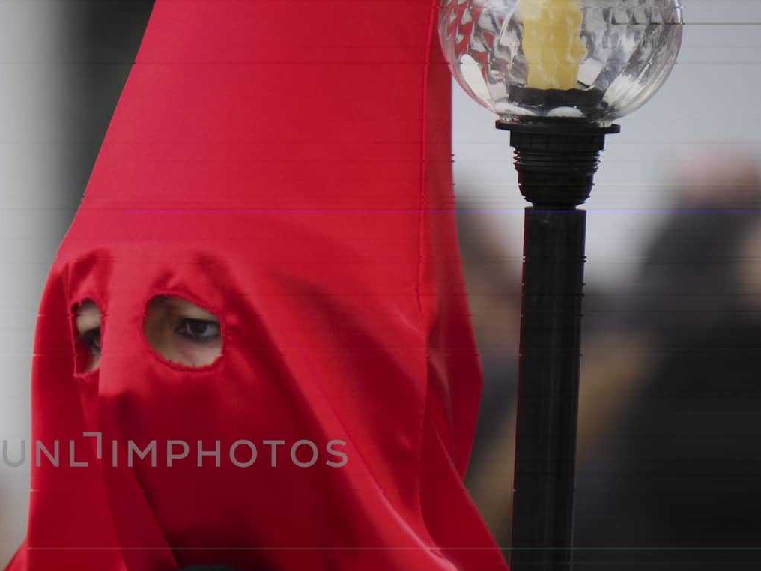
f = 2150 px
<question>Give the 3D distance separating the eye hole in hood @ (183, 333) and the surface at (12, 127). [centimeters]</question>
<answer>19 centimeters.</answer>
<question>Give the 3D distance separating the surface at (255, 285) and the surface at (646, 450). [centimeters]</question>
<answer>26 centimeters.</answer>
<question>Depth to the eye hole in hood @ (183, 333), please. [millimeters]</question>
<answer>1189 millimeters.</answer>
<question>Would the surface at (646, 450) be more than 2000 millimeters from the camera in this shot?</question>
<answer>No.</answer>
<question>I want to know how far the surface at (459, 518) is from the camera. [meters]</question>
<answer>1.25 meters.</answer>
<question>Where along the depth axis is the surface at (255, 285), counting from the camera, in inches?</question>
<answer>47 inches.</answer>
